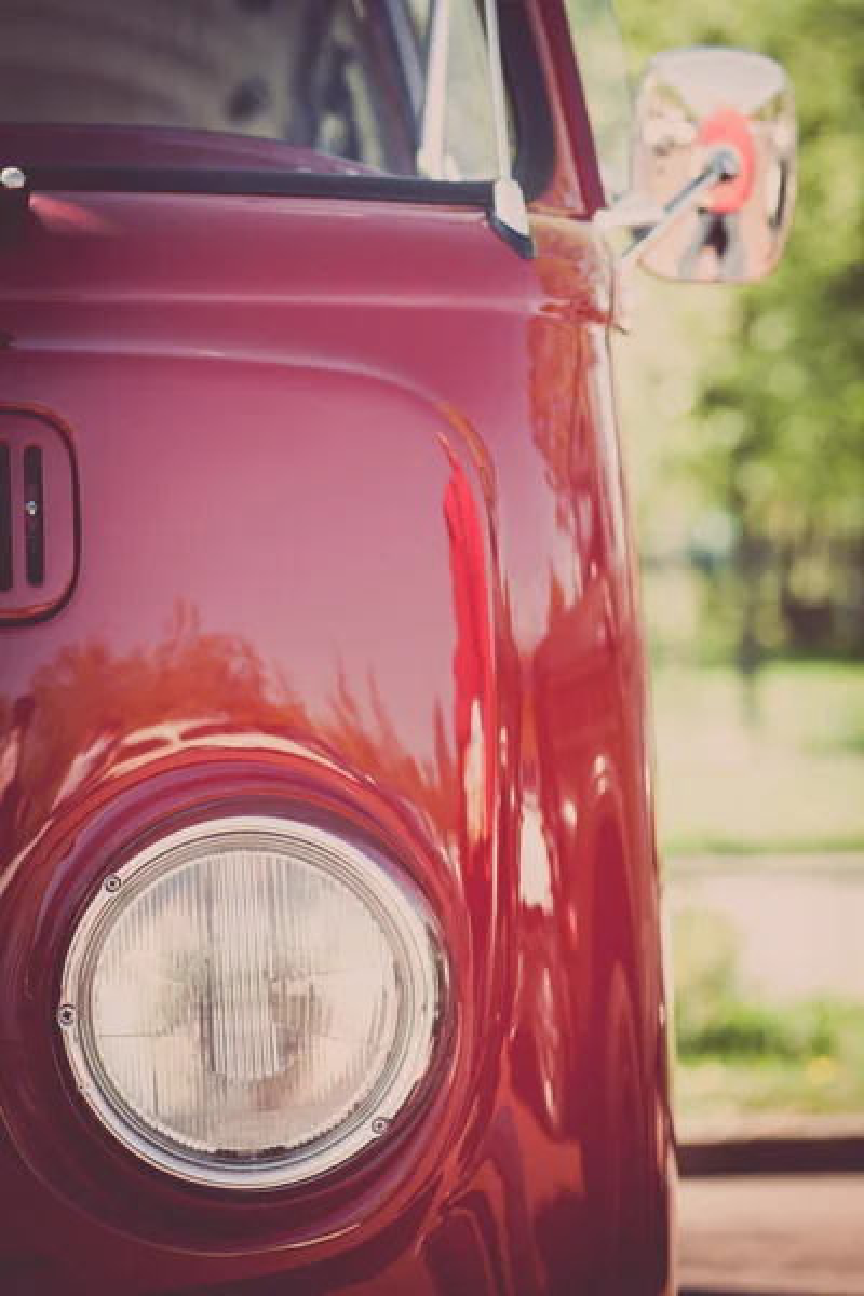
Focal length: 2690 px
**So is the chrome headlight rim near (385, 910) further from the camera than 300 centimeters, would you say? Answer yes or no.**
no

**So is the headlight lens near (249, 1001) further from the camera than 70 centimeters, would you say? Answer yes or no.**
yes

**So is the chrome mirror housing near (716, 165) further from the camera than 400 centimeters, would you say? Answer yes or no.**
no

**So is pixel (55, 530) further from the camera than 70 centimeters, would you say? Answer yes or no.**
yes

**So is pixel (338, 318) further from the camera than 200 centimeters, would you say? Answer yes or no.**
no

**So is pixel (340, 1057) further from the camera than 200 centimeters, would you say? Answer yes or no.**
no

